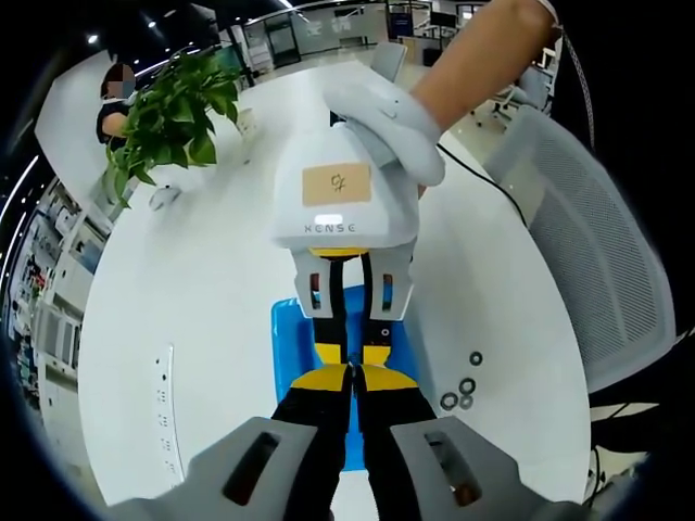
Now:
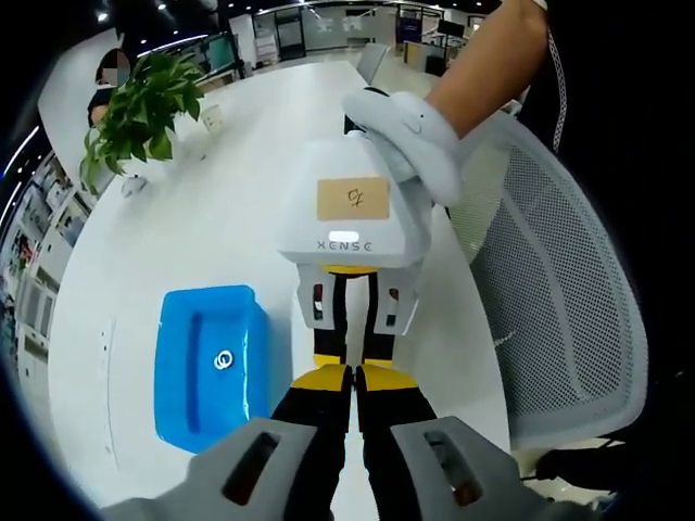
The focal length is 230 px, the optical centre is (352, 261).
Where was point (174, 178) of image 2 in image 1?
[212, 186]
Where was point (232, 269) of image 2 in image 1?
hidden
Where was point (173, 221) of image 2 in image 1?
[232, 228]
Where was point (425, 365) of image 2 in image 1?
[521, 329]
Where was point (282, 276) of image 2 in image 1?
hidden
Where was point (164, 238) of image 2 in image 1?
[225, 245]
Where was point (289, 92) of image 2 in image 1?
[314, 95]
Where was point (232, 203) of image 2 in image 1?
hidden
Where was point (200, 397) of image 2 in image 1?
hidden
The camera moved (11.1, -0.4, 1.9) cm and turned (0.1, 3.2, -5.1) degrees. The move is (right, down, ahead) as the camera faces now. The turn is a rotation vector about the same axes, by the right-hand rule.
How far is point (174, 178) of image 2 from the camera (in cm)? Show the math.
In image 1: (212, 186)
Lens distortion: too large to triangulate
Depth by eye ≈ 41.5 cm
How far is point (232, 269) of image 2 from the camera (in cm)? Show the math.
In image 1: hidden, so can't triangulate
Depth by eye ≈ 27.0 cm
